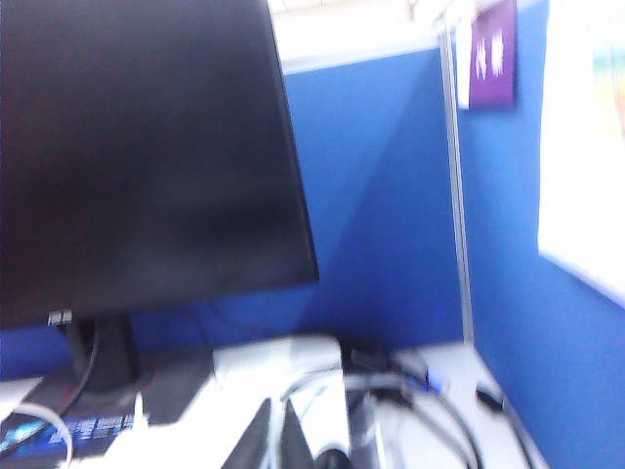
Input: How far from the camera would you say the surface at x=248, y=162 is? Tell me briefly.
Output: Its depth is about 472 mm.
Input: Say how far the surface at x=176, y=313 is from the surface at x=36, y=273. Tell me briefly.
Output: I get 212 mm.
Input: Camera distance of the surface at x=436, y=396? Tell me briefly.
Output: It's roughly 589 mm from the lens.
